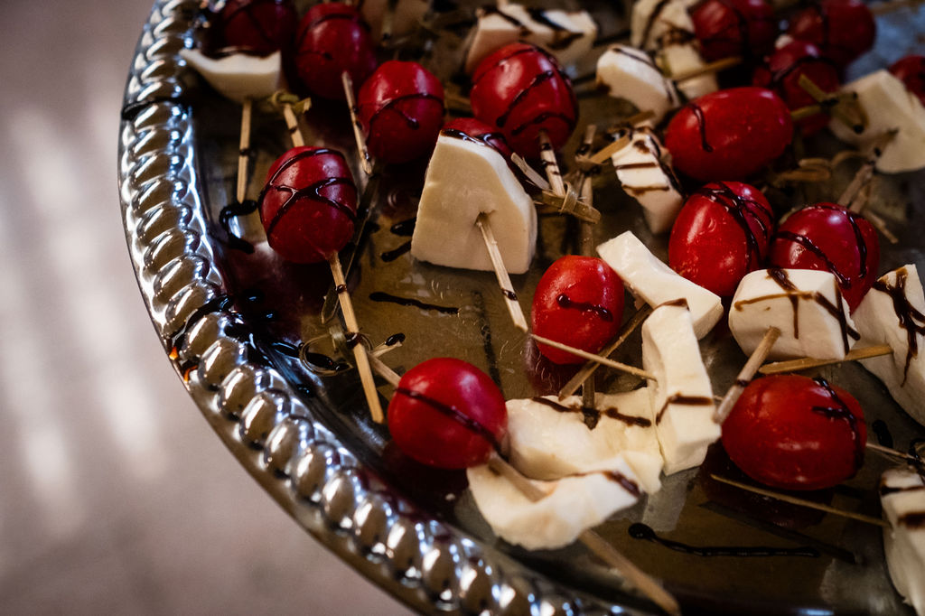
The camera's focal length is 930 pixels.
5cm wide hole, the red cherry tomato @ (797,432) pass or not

yes

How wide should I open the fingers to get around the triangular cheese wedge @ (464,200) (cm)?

roughly 2.7cm

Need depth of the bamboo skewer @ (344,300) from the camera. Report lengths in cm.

roughly 20.0cm

